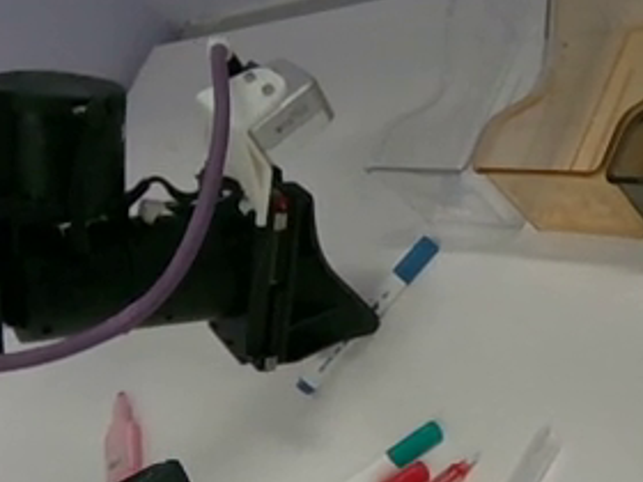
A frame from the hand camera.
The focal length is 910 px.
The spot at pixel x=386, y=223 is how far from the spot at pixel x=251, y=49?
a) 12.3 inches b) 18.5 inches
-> a) 12.3 inches
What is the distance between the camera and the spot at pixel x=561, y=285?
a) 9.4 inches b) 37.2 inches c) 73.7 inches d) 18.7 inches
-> d) 18.7 inches
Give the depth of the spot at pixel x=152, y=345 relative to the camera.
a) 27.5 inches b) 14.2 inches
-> a) 27.5 inches
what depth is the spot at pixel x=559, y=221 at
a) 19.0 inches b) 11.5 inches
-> a) 19.0 inches
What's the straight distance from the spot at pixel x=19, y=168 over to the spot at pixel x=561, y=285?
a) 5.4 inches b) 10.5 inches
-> b) 10.5 inches
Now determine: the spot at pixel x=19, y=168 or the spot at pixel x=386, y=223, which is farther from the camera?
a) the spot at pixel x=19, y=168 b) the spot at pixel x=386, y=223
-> b) the spot at pixel x=386, y=223
